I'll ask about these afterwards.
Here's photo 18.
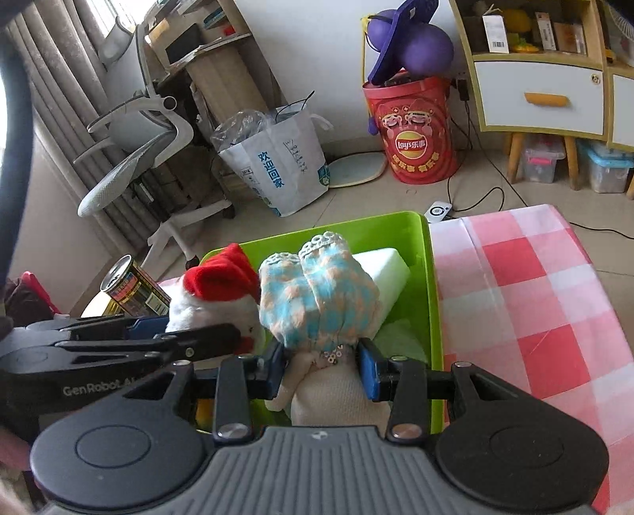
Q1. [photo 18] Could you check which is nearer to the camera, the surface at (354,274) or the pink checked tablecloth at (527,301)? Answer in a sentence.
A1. Comparing the surface at (354,274) with the pink checked tablecloth at (527,301), the nearer to the camera is the surface at (354,274).

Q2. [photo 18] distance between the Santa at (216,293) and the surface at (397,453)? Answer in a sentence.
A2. The vector from the Santa at (216,293) to the surface at (397,453) has a length of 14.7 centimeters.

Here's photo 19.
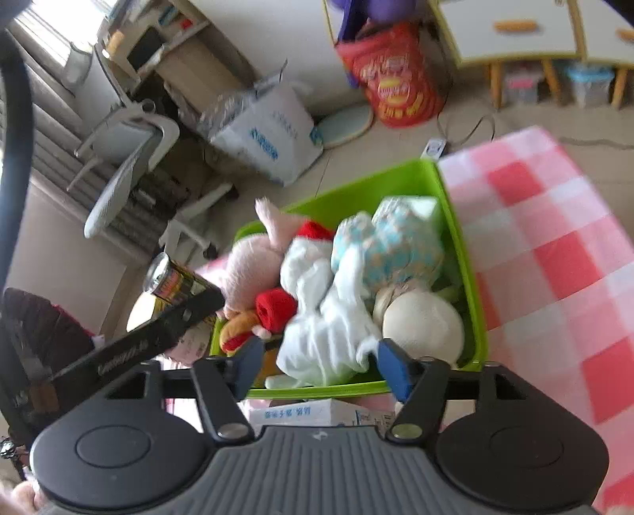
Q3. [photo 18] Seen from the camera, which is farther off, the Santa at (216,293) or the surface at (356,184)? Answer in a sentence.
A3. Comparing how far the Santa at (216,293) and the surface at (356,184) are from the camera, the farther is the surface at (356,184).

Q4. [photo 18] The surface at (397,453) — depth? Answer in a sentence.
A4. The surface at (397,453) appears at a camera distance of 5.0 centimeters.

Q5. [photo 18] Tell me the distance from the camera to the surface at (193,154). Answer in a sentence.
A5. The surface at (193,154) has a depth from the camera of 152.4 centimeters.

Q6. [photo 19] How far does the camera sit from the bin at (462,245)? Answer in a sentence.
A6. The distance from the camera to the bin at (462,245) is 19.5 centimeters.

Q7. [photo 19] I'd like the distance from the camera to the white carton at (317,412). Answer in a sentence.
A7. The estimated depth of the white carton at (317,412) from the camera is 15.2 centimeters.

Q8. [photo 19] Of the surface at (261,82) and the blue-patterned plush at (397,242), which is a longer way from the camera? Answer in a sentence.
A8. As for the surface at (261,82) and the blue-patterned plush at (397,242), the farther away is the surface at (261,82).

